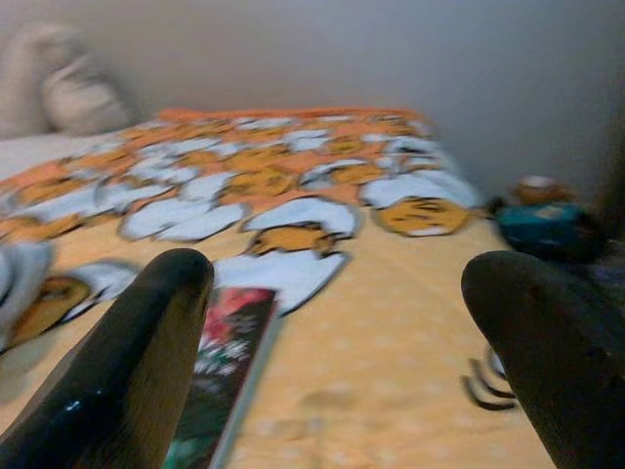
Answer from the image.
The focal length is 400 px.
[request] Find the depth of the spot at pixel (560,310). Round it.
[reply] 7 cm
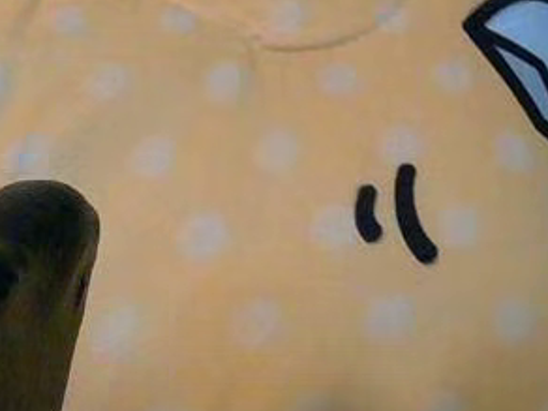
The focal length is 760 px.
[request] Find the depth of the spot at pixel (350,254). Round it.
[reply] 19 cm
